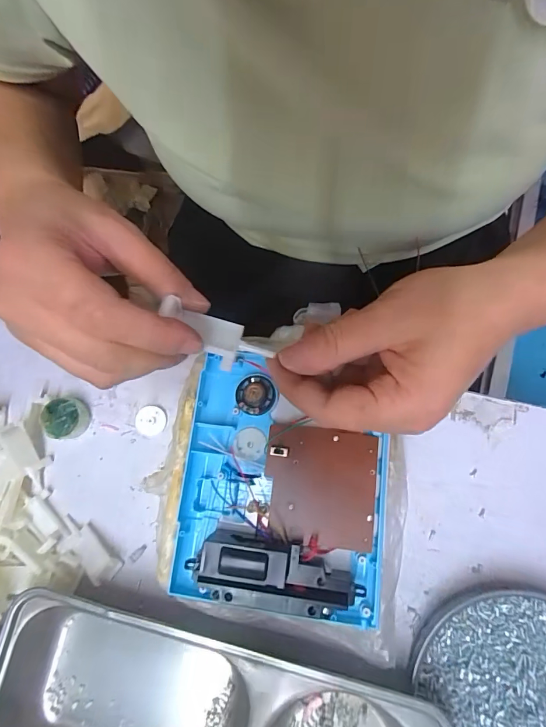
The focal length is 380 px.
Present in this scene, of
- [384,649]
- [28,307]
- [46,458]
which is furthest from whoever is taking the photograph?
[46,458]

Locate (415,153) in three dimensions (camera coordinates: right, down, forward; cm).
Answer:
(7.8, -11.5, 21.0)

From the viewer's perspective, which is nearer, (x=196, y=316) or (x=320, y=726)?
(x=196, y=316)

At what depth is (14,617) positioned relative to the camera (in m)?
0.250

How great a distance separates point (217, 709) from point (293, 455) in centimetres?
17.7

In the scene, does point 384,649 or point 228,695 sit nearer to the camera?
point 384,649

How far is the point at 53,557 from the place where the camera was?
0.284 m

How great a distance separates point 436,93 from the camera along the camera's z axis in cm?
18.4

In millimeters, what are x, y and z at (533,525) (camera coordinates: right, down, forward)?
(186, 116, 273)

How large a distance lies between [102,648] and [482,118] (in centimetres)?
40.8

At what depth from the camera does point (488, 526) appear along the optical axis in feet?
0.899

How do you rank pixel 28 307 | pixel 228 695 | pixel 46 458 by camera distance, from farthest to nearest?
pixel 46 458 > pixel 228 695 > pixel 28 307

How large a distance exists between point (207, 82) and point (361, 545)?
0.280m

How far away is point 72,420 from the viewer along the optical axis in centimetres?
30.4

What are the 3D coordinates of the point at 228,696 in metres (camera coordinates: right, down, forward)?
(-0.030, 0.225, 0.257)

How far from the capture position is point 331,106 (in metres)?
0.198

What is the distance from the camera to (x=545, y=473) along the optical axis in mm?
279

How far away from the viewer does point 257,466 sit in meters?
0.267

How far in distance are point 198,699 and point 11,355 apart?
12.27 inches

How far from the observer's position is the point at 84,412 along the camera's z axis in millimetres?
318

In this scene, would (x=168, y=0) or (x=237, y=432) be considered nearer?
(x=168, y=0)

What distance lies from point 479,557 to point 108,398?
1.008 feet

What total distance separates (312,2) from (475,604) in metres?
0.347
